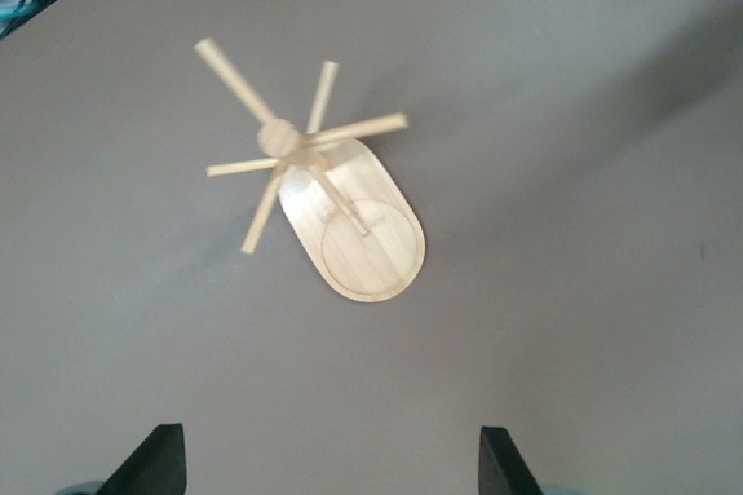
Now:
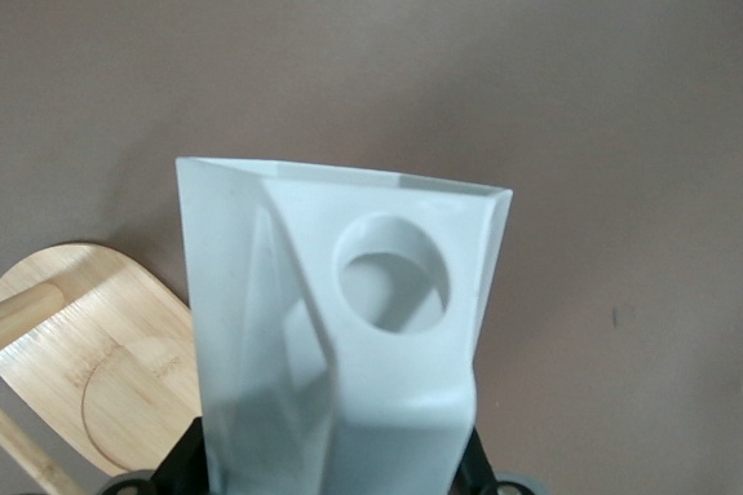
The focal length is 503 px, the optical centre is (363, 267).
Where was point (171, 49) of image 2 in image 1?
[415, 21]
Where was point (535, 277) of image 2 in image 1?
[640, 208]
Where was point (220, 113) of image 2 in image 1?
[437, 63]
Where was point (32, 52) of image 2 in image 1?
[337, 17]
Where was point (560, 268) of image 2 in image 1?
[661, 205]
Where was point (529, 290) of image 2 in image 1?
[633, 217]
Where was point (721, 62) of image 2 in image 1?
out of view
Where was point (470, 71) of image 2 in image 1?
[611, 52]
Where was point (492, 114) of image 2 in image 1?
[623, 84]
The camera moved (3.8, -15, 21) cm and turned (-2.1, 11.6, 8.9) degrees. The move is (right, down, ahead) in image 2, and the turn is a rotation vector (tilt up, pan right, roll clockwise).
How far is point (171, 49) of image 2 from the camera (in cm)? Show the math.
Match in image 1: (415, 21)
Lens distortion: small
Without the rotation = (415, 21) rotated by (2.1, -11.6, -8.9) degrees = (272, -1)
Disparity in x = 272 − 171 = 101 px
Pixels from centre = 272 − 363 = -91 px
Depth = (focal length × move right − pixels from centre × move ahead) / disparity = (503 × 3.8 − (-91) × 21) / 101 = (1911.4 − (-1911)) / 101 = 3822.4 / 101 = 37.8 cm
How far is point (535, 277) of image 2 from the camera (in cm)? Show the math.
Match in image 1: (640, 208)
Lens distortion: small
Without the rotation = (640, 208) rotated by (2.1, -11.6, -8.9) degrees = (508, 163)
Disparity in y = 163 − 277 = -114 px
Pixels from centre = 163 − 267 = -104 px
Depth = (focal length × move down − pixels from centre × move ahead) / disparity = (503 × (-15) − (-104) × 21) / (-114) = (-7545 − (-2184)) / (-114) = -5361 / (-114) = 47.0 cm
